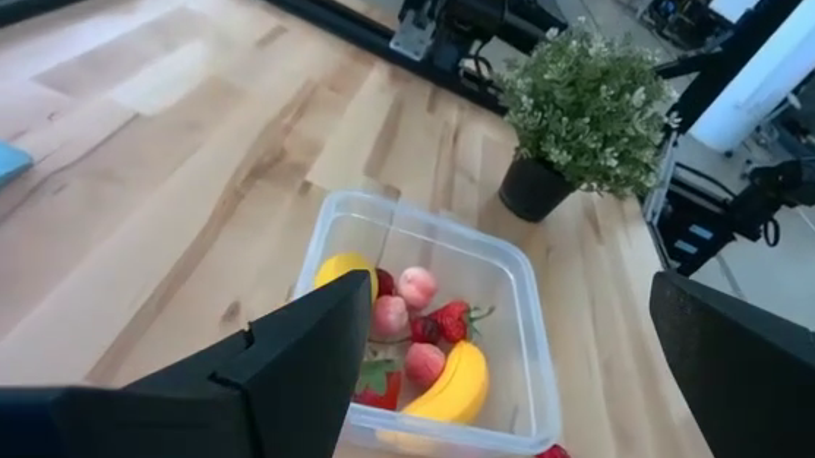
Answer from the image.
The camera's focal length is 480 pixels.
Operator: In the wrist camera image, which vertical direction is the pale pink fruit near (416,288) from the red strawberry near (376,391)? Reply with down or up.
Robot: Up.
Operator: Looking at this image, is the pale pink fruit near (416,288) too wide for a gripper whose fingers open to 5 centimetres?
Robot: No.
